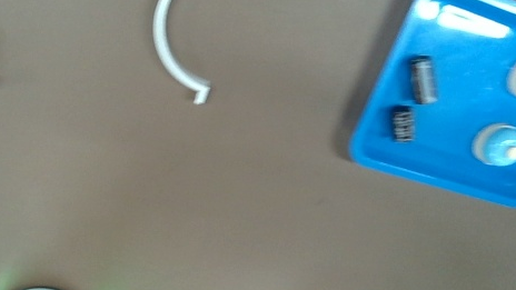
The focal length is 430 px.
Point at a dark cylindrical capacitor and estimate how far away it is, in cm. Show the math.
Position in the image: (420, 66)
Opposite edges: (419, 57), (427, 103)
Span in pixels = √((427 − 419)² + (103 − 57)²) = 47 px
Actual span ≈ 6.4 cm
Distance = focal length × actual span / span in pixels = 430 × 6.4 / 47 = 58.6 cm
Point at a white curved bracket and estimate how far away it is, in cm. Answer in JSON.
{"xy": [190, 80], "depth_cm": 55.7}
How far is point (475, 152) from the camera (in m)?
0.652
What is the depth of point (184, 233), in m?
0.680
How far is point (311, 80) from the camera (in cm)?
59.4
